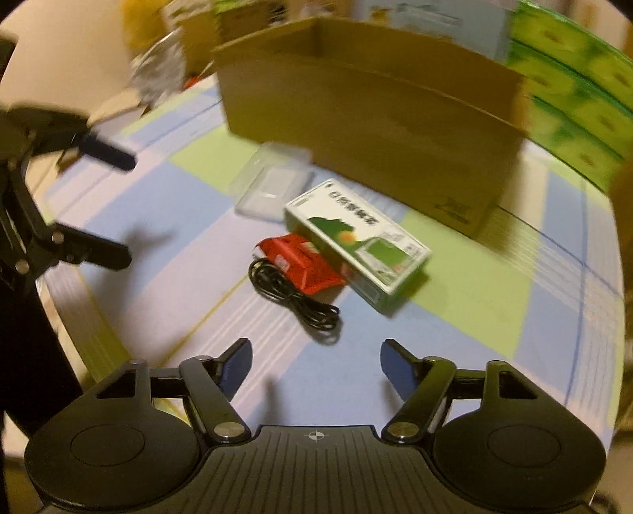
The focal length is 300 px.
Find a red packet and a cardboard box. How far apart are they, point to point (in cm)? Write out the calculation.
Red packet: at (293, 254), depth ≈ 21.3 cm
Cardboard box: at (418, 118), depth ≈ 20.2 cm
Gap in the image plane ≈ 14.6 cm
Depth gap = 21.3 − 20.2 = 1.1 cm
Total distance = √(gap in the image plane² + depth gap²) = √(14.6² + 1.1²) = 14.6 cm
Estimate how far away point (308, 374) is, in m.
0.20
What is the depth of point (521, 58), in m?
0.29
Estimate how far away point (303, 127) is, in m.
0.28
